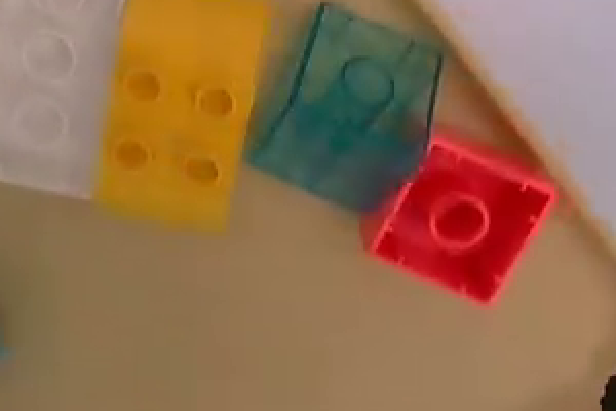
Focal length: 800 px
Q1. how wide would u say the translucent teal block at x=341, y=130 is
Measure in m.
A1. 0.036 m.

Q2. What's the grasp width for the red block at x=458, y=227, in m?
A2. 0.031 m.

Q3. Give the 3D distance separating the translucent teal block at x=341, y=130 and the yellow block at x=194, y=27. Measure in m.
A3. 0.043 m.

